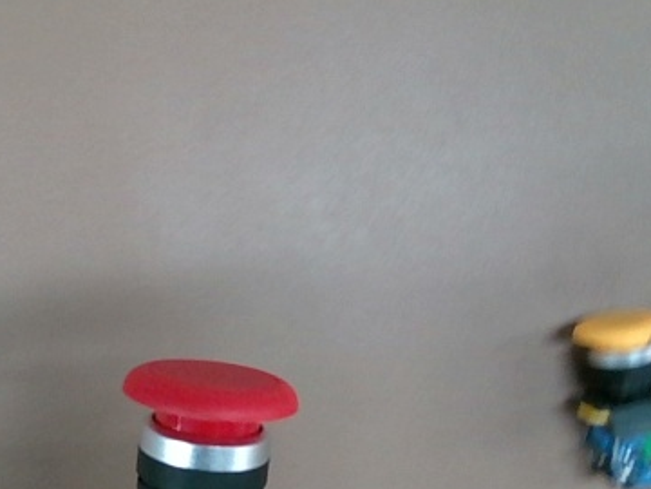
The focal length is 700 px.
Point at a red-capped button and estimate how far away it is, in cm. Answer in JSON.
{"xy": [208, 401], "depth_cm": 14.9}
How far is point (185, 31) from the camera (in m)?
0.321
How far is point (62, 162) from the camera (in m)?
0.323
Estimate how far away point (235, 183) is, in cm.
32.7
